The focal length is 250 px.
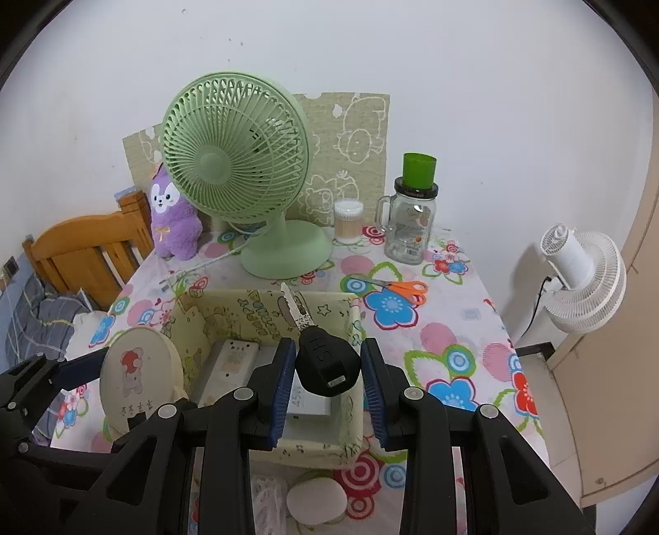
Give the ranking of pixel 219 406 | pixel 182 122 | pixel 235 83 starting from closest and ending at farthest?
pixel 219 406 < pixel 235 83 < pixel 182 122

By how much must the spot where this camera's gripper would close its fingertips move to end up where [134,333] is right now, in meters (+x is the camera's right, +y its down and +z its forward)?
(-0.131, -0.002, 0.002)

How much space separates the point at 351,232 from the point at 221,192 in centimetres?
26.5

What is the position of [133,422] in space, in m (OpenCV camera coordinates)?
(-0.112, 0.081, 0.097)

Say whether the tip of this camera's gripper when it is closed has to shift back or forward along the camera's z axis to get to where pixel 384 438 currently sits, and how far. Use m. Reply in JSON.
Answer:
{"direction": "back", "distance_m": 0.061}

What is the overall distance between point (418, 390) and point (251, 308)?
22.0cm

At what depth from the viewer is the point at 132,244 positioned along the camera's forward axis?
58.6cm

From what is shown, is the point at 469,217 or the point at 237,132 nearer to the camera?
the point at 237,132

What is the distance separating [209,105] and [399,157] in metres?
0.375

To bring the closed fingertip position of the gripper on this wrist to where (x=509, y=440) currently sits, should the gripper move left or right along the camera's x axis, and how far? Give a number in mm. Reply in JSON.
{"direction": "right", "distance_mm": 52}

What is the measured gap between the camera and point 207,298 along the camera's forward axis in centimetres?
26.4

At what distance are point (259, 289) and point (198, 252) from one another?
0.209 m

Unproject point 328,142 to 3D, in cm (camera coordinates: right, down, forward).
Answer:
(0.2, -27.2, 44.1)

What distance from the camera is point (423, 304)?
36.9 centimetres

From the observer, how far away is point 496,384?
25.6cm

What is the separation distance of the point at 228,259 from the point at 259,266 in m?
0.088

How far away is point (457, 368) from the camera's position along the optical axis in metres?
0.283

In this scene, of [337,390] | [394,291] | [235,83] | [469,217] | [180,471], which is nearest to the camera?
[180,471]

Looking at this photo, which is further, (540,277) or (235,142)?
(540,277)

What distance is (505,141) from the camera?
0.396m

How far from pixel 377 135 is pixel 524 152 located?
1.206ft

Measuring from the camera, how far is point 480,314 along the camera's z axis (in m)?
0.347

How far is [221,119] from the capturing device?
8.51 inches

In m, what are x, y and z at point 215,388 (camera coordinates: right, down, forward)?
(-0.124, 0.119, 0.244)

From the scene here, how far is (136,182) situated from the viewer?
466mm

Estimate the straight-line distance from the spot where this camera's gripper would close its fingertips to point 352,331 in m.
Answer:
0.093

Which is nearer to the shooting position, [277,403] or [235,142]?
[277,403]
